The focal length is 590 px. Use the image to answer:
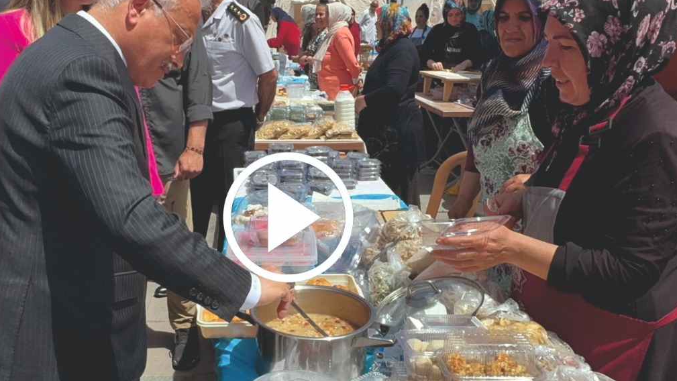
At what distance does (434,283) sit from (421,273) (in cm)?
13

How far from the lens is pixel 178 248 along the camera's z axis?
1301 millimetres

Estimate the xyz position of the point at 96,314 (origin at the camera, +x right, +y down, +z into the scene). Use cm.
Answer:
(-60, 31, 142)

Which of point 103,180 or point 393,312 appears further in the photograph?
point 393,312

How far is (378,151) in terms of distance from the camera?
489cm

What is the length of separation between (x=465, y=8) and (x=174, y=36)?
9205 mm

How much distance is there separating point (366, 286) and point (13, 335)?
125 cm

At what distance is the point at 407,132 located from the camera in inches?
190

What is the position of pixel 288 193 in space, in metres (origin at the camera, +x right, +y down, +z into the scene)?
(-0.26, 0.02, 2.98)

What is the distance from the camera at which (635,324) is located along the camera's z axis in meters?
1.56

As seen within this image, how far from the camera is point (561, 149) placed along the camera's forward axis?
1.80 meters

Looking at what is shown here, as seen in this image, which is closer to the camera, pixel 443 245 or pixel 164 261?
pixel 164 261

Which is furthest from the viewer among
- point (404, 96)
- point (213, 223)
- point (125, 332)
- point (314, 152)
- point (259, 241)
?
point (213, 223)

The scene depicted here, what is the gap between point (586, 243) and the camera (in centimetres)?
158

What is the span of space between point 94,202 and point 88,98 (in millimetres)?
226

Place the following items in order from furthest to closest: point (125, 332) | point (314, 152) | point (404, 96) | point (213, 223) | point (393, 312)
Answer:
point (213, 223)
point (404, 96)
point (314, 152)
point (393, 312)
point (125, 332)

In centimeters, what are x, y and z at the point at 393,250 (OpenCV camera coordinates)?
(21, 23, 226)

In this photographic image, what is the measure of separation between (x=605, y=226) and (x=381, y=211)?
154cm

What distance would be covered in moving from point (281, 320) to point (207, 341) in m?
1.91

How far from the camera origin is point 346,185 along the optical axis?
336cm

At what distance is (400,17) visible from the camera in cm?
483

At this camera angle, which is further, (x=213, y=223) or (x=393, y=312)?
(x=213, y=223)

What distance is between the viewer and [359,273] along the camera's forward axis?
2.42 metres
